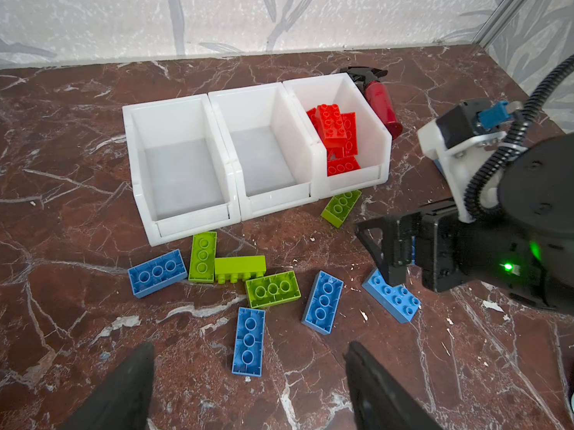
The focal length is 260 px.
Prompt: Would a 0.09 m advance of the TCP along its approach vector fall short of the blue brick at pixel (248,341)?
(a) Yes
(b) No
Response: a

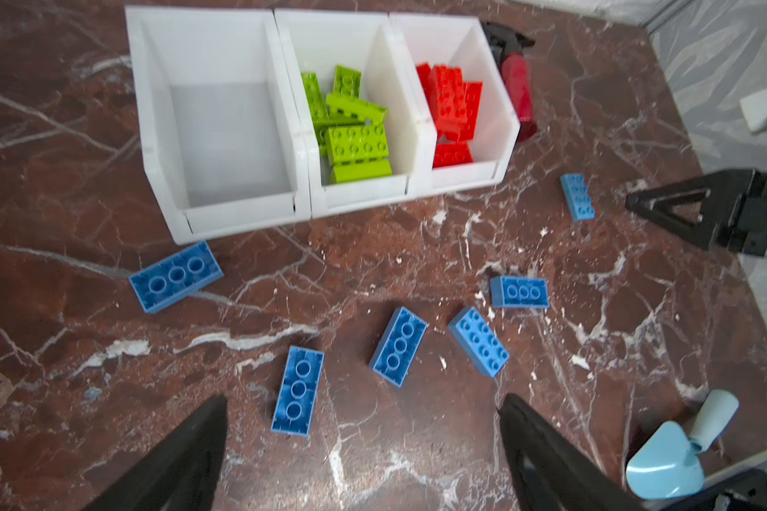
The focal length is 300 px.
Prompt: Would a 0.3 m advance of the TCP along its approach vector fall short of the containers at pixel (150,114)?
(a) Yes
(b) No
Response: b

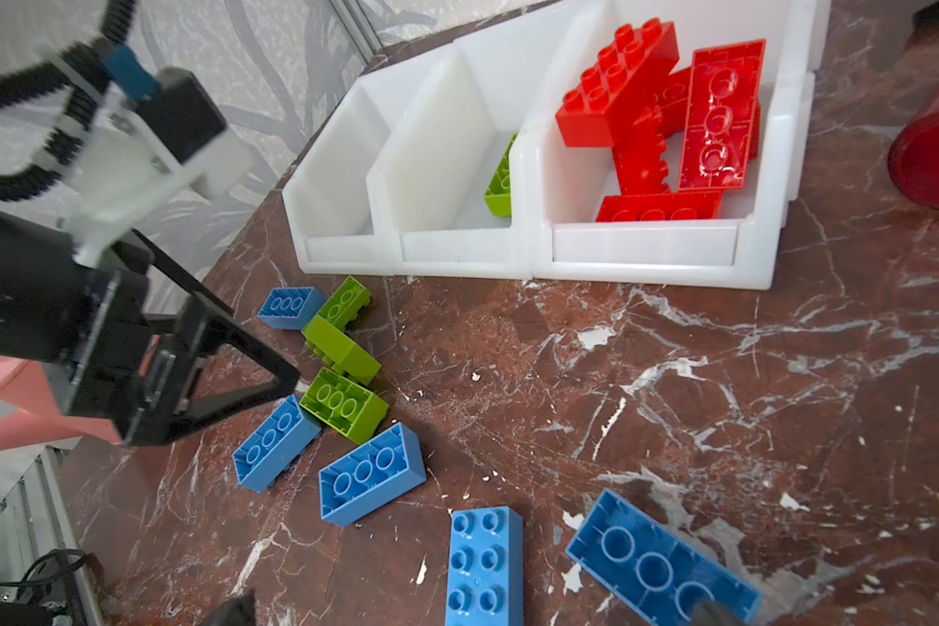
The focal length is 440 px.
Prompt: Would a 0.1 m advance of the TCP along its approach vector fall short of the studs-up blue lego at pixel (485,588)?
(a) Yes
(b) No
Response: b

